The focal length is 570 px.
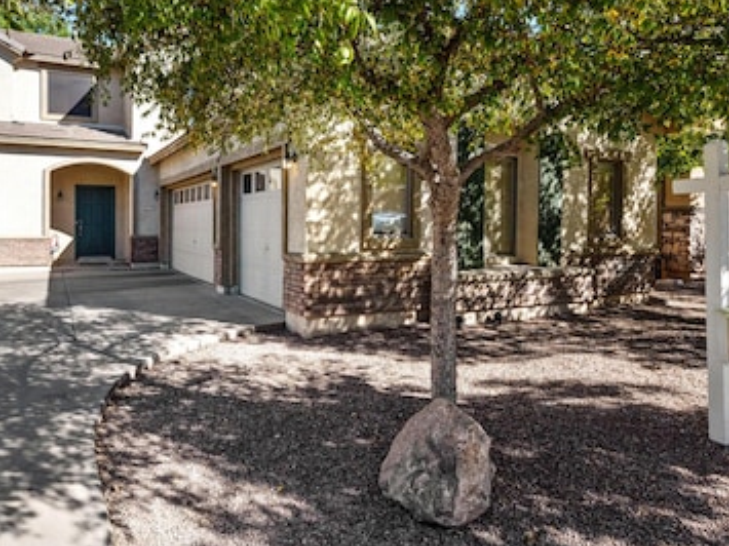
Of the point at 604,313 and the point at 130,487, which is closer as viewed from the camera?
the point at 130,487

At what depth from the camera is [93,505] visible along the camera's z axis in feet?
11.3

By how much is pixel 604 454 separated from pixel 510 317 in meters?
5.48

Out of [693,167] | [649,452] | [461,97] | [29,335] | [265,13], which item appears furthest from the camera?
[693,167]

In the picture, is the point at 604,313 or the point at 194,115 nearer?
the point at 194,115

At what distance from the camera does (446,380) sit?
5004mm

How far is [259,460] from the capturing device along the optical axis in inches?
171

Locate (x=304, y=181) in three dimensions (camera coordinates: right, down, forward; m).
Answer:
(-0.90, -1.34, 8.13)

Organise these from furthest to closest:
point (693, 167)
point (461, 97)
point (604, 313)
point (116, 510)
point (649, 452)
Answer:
point (693, 167)
point (604, 313)
point (461, 97)
point (649, 452)
point (116, 510)

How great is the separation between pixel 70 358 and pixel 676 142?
11541 mm

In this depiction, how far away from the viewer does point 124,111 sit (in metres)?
16.8

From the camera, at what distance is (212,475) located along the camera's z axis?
4.08 metres

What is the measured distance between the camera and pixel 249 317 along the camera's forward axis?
9.13 metres

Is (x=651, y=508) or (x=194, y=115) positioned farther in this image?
(x=194, y=115)

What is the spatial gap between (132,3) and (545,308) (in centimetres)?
853

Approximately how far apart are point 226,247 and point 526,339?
5878 millimetres

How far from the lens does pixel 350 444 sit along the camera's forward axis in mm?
4677

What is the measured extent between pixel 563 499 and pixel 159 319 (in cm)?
662

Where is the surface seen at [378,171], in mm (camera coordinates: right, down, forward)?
(172, -1574, 8737)

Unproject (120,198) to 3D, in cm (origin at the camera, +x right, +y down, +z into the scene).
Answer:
(-764, -233, 1672)

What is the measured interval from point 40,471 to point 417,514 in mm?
2565

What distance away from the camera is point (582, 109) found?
5.65 m

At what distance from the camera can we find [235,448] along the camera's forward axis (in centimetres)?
452
